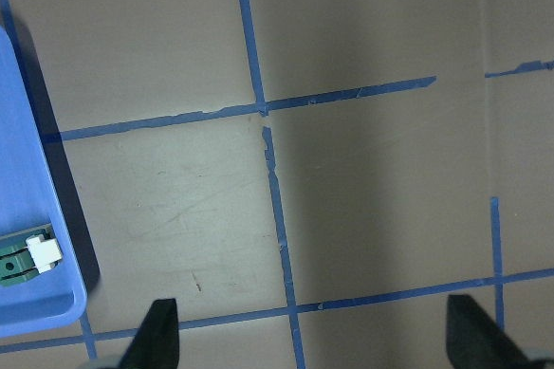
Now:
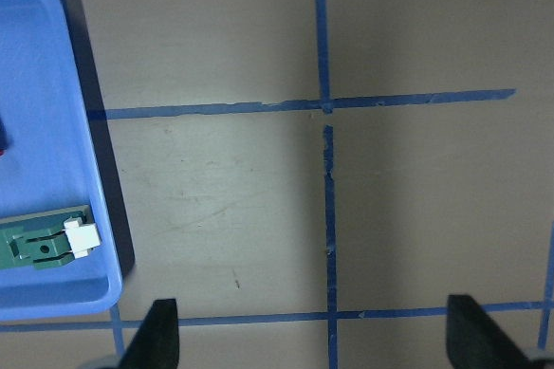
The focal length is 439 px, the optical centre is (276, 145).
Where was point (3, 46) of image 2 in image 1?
out of view
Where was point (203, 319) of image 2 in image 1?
hidden
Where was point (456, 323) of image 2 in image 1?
on the gripper
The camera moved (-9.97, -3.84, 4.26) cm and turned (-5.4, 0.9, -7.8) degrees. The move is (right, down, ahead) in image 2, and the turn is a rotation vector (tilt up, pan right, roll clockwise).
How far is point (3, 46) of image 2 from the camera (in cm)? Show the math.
Match in image 1: out of view, so can't triangulate
Estimated depth ~ 40.7 cm
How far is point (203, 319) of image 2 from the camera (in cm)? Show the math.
Match in image 1: hidden, so can't triangulate
Estimated depth ~ 49.1 cm
